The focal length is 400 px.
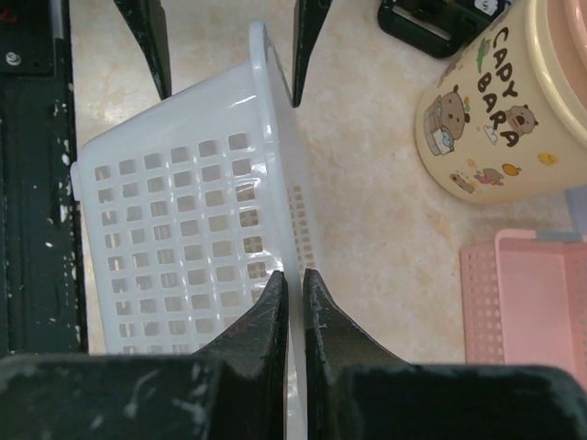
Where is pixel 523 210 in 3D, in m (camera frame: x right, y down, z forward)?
(0.357, -0.015, 0.597)

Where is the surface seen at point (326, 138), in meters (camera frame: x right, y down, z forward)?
(0.045, -0.109, 0.533)

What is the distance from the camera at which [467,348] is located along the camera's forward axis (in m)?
0.522

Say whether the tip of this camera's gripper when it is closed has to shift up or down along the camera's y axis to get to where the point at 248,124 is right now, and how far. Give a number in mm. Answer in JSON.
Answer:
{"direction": "up", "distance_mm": 60}

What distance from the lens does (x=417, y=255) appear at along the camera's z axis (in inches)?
21.11

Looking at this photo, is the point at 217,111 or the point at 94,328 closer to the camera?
the point at 217,111

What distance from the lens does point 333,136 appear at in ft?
1.762

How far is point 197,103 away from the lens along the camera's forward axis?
0.165 m

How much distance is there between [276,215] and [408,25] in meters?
0.536

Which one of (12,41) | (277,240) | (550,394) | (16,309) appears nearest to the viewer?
(550,394)

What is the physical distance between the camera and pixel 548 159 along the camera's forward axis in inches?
15.18

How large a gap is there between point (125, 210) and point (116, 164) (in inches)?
0.79

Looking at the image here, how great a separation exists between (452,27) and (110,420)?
682 millimetres

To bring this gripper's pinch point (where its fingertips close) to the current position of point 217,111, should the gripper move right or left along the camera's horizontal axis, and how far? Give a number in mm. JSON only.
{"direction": "left", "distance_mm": 33}

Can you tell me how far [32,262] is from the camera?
1.376ft

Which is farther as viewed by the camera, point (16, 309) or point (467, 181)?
point (467, 181)

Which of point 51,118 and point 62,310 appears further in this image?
point 51,118

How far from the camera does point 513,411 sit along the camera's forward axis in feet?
0.099

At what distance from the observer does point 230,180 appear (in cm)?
16.2

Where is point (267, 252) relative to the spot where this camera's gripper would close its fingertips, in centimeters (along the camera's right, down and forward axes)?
(-1.3, -0.9, 0.9)

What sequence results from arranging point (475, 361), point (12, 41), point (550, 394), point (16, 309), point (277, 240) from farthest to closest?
1. point (475, 361)
2. point (12, 41)
3. point (16, 309)
4. point (277, 240)
5. point (550, 394)

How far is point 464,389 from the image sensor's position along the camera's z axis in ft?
0.103

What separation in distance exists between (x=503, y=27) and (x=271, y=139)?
0.362 m

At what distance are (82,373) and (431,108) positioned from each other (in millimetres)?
539

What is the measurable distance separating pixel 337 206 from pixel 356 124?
0.123 metres

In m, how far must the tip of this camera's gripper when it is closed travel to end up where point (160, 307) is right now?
0.065

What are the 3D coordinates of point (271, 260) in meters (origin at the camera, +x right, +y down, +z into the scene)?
(-0.008, 0.016, 0.158)
